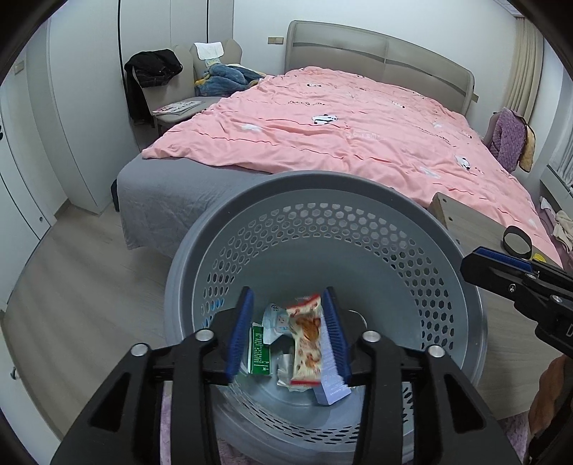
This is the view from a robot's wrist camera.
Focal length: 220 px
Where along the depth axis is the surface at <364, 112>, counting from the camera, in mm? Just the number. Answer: 765
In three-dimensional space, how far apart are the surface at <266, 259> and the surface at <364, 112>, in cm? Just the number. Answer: 83.2
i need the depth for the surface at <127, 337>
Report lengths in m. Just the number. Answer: 0.640
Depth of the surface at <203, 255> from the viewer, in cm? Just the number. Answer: 16.0
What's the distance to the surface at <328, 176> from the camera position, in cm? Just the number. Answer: 22.2
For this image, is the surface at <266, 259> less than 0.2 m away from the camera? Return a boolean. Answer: false
